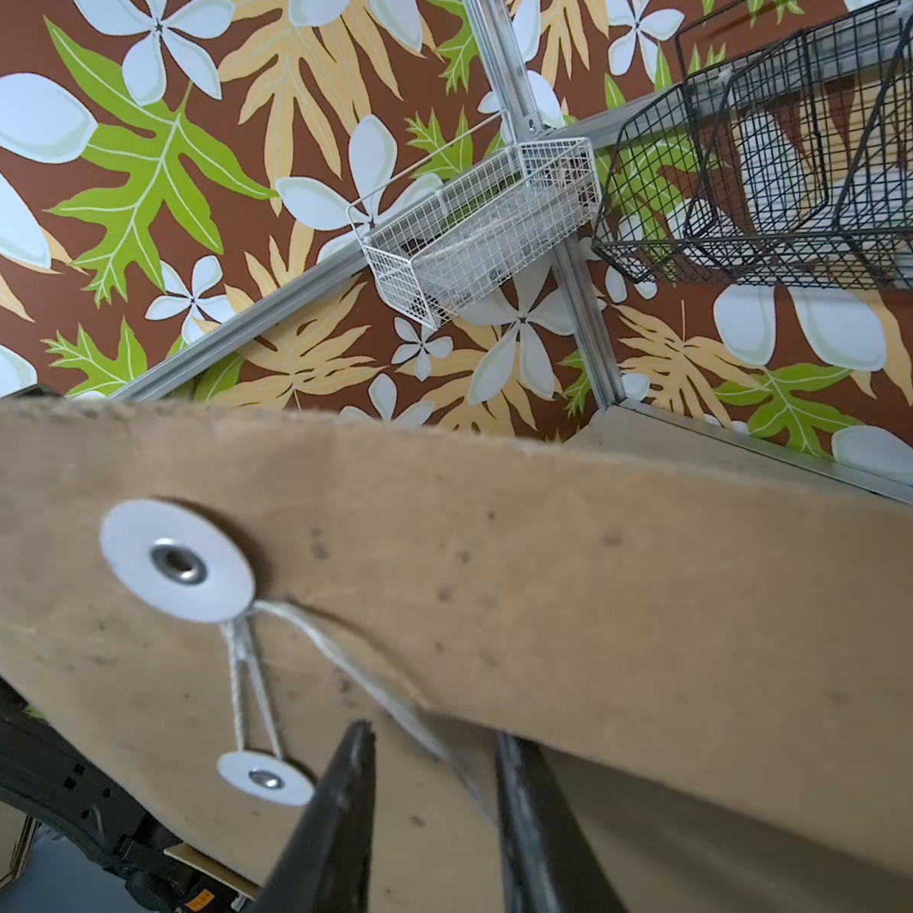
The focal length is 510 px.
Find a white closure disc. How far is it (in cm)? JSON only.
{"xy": [172, 556], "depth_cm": 8.4}
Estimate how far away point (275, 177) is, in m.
0.625
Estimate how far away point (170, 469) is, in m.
0.074
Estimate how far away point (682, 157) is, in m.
0.547
